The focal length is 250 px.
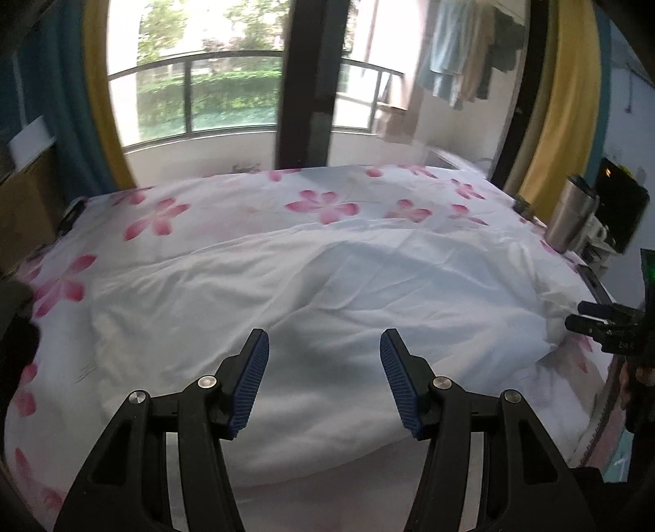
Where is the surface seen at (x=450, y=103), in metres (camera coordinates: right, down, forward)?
(0.691, -0.906, 1.039)

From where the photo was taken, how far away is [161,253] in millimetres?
239

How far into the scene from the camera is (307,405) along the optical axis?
0.491 ft

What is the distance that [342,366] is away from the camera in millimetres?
171

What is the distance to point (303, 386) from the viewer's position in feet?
0.523

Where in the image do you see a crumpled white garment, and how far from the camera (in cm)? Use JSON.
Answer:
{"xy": [328, 294], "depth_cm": 20.6}

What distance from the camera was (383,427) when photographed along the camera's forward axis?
138 mm

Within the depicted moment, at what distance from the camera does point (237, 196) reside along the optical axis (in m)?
0.351

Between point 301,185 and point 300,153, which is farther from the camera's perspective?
point 300,153

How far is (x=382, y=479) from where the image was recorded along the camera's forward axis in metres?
0.113

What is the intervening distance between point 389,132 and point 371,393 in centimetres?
209.0

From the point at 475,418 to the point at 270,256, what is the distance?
0.228 metres

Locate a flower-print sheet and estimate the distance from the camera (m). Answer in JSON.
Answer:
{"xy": [328, 205], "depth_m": 0.360}

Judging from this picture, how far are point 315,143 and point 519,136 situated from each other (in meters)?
0.730

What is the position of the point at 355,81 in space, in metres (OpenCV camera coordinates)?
(0.247, -1.499, 1.609)

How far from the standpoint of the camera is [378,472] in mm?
117

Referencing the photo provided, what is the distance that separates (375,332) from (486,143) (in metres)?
2.205

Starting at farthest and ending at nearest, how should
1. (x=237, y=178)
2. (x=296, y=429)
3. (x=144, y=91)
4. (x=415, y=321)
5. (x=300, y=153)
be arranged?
(x=144, y=91)
(x=300, y=153)
(x=237, y=178)
(x=415, y=321)
(x=296, y=429)

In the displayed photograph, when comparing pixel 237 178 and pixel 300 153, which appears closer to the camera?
pixel 237 178
